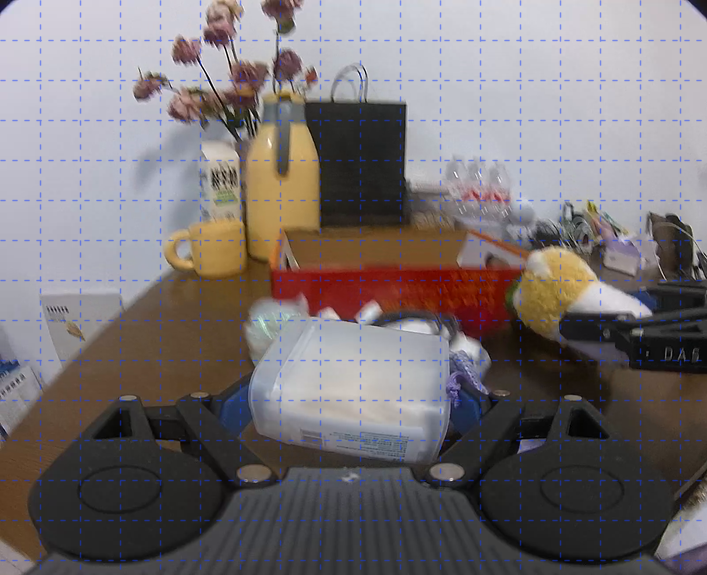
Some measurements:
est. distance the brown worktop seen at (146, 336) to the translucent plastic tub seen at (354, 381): 303mm
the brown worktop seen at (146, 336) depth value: 317mm
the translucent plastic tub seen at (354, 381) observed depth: 120mm
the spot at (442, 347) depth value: 138mm
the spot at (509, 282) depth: 349mm
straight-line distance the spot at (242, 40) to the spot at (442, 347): 895mm
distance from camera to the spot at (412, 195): 688mm
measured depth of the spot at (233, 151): 617mm
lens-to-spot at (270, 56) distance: 654mm
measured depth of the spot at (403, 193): 701mm
